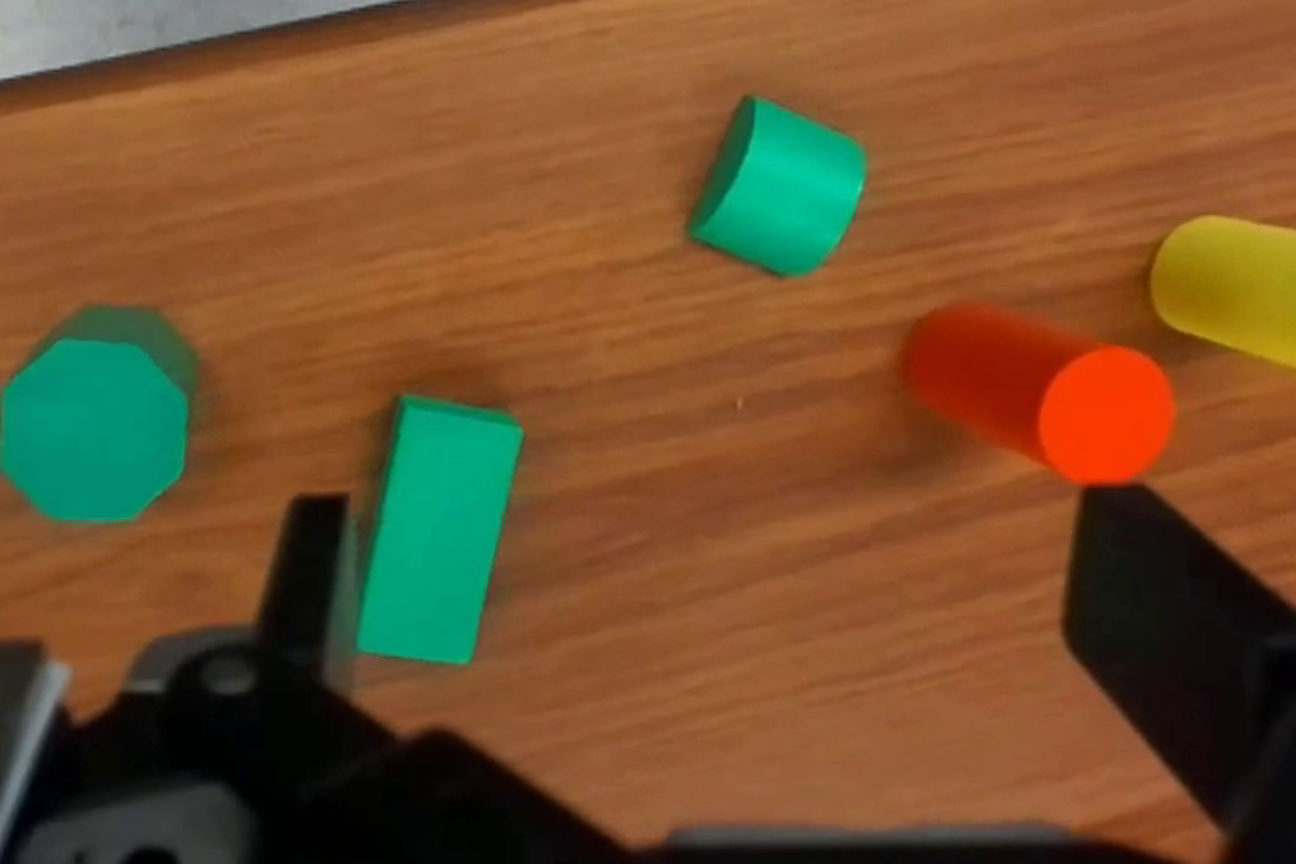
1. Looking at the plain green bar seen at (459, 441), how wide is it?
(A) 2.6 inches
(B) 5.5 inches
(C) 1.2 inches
C
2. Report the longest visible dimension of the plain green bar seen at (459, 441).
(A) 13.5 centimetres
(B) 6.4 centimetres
B
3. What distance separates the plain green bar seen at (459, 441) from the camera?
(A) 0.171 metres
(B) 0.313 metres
B
